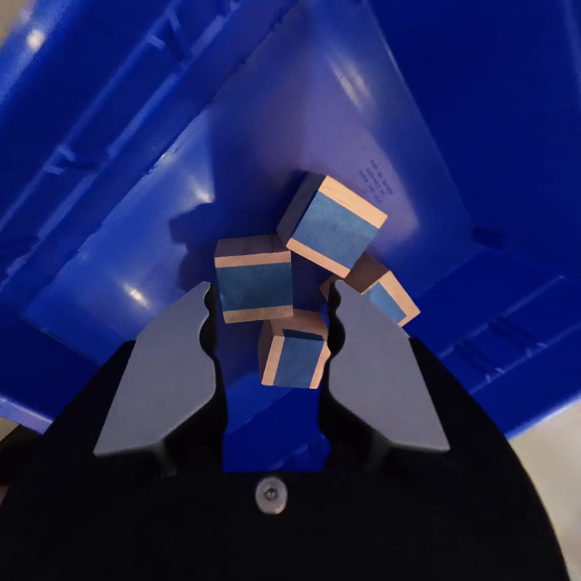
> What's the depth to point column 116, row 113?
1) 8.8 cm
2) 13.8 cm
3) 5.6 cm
1
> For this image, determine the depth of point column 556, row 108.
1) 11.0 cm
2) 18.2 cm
1
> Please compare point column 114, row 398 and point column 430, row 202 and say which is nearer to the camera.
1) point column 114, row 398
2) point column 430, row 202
1
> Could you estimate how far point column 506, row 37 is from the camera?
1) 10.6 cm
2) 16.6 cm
1
